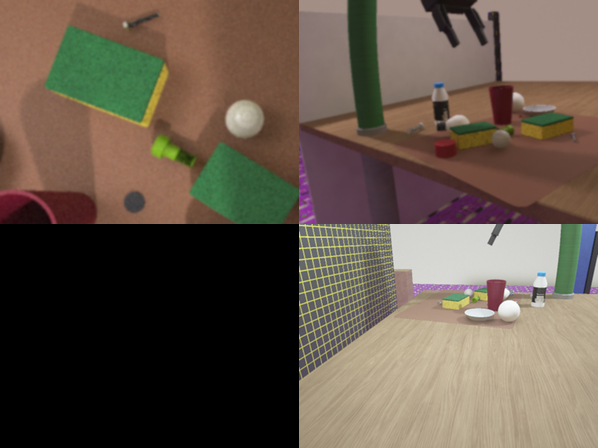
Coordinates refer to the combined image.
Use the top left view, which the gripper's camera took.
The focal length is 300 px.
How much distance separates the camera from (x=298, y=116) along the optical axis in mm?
310

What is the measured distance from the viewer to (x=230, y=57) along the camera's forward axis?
0.338 m

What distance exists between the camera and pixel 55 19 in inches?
15.25

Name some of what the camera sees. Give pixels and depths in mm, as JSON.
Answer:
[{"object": "ball", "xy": [244, 118], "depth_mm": 283}, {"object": "coin", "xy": [134, 201], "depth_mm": 328}, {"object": "bolt", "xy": [172, 151], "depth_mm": 312}, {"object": "sponge", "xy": [244, 192], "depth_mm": 270}]

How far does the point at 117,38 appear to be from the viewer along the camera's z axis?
36.8 centimetres

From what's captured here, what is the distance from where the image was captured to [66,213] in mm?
257

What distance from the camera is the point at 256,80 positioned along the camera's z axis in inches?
12.86

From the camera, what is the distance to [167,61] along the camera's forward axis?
352 mm

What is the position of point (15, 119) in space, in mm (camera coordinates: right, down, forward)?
(-150, 12, 375)

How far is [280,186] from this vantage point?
0.865 ft
